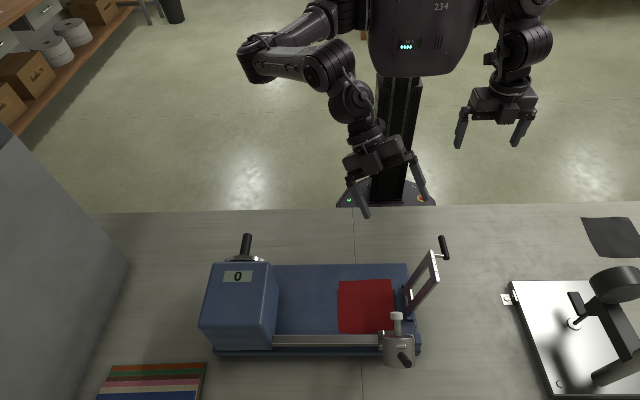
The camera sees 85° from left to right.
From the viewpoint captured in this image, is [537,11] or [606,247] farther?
[606,247]

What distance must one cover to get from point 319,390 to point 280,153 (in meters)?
1.90

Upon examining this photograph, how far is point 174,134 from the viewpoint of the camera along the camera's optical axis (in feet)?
8.79

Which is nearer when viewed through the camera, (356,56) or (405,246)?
(405,246)

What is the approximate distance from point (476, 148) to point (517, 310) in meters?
1.80

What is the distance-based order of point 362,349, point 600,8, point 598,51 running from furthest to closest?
point 600,8 → point 598,51 → point 362,349

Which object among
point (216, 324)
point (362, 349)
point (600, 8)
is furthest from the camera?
point (600, 8)

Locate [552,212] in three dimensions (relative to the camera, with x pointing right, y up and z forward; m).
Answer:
(0.668, -0.036, 0.998)

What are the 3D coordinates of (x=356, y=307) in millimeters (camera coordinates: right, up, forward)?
(86, -252, 814)

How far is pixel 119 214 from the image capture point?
108.6 centimetres

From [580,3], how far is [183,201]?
457.9cm

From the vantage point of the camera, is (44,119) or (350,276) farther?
(44,119)

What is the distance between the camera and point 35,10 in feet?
8.11

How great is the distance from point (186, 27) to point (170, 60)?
763mm

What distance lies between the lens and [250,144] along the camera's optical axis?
254.9 centimetres

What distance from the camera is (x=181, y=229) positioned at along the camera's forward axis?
40.68 inches

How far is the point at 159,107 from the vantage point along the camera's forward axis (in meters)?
2.93

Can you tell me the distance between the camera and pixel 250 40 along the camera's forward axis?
79.9 centimetres

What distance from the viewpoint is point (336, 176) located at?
228.6 cm

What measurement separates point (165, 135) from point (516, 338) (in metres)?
2.63

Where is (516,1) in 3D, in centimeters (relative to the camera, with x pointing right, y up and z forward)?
(30.6, 30.9, 54.1)

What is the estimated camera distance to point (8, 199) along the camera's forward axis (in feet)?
2.00

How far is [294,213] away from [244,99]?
7.101 ft
